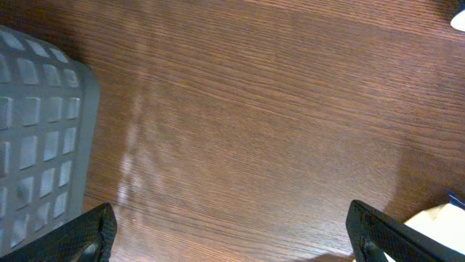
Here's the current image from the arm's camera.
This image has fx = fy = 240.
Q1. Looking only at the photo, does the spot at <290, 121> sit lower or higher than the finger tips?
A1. Higher.

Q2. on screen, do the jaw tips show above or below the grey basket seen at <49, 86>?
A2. Below.

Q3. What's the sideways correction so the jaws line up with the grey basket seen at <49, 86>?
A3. Left by 6.1 inches.

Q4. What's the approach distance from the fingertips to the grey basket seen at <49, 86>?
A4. Around 4.9 inches.

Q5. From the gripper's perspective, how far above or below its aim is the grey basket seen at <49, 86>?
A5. Up by 0.8 inches.

